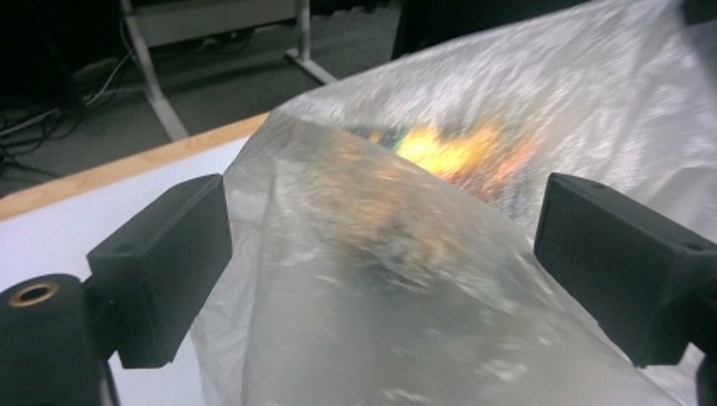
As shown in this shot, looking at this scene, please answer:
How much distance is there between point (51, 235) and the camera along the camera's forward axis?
321mm

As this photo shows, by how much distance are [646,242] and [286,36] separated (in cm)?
246.4

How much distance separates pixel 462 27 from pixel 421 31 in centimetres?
17.7

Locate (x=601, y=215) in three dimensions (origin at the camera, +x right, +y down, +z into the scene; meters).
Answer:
(0.053, 0.003, 0.079)

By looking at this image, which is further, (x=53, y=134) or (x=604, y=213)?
(x=53, y=134)

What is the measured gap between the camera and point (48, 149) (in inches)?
53.95

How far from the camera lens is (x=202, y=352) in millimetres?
259

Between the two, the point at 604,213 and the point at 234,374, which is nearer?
the point at 604,213

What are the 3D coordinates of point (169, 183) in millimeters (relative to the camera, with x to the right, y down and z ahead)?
(-196, -21, 379)

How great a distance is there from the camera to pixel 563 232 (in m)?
0.091

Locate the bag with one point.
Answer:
(406, 337)

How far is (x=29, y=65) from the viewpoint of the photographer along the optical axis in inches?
50.14

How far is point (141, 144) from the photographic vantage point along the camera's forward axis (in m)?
1.437

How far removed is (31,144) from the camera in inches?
54.32

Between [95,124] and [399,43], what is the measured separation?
4.346ft

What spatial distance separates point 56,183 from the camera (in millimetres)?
392

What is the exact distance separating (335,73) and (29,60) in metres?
1.247

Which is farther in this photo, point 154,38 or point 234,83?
point 234,83
